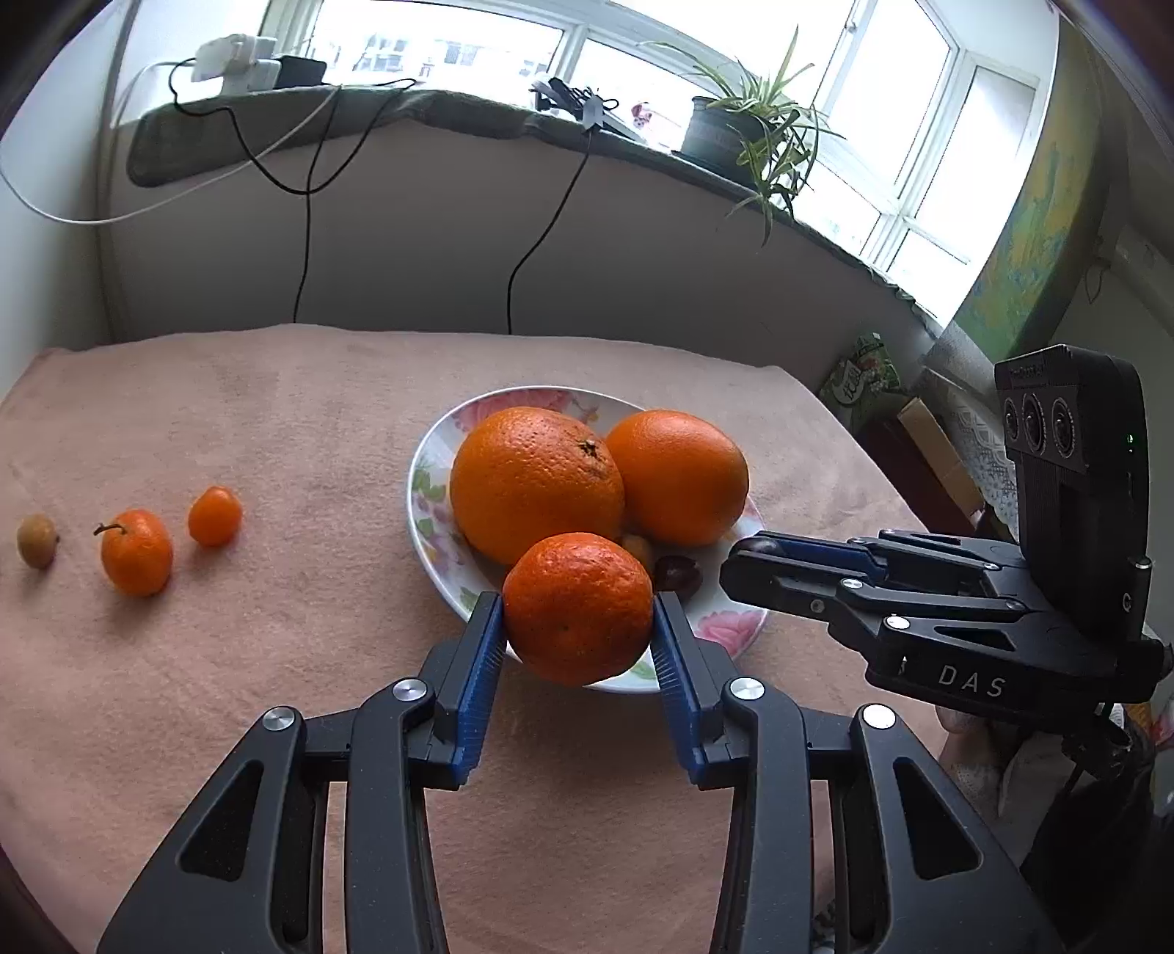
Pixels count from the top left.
If the left and right halves of the photo were swapped, would the kumquat end up in the right half?
yes

In a horizontally flipped copy of this photo, is the kumquat to the right or left of the tangerine seen at (579, 609)?
right

In the camera image, which way does the gripper travel when it goes straight from the potted plant over to the tangerine seen at (579, 609): right or left?
left

